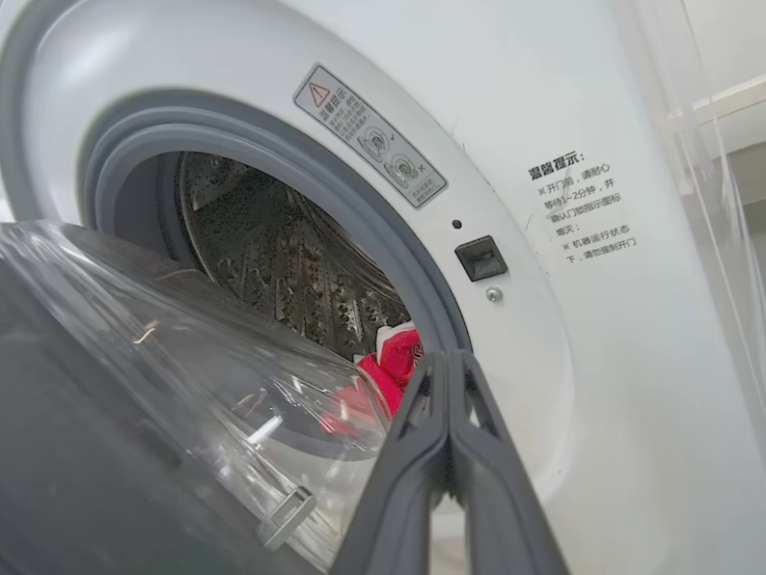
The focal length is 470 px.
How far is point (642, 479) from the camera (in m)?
0.267
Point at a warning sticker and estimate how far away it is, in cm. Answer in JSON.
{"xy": [323, 97], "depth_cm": 21.8}
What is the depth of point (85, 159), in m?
0.318
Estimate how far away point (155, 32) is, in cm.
23.0
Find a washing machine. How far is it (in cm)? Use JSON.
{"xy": [367, 122], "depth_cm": 21.7}
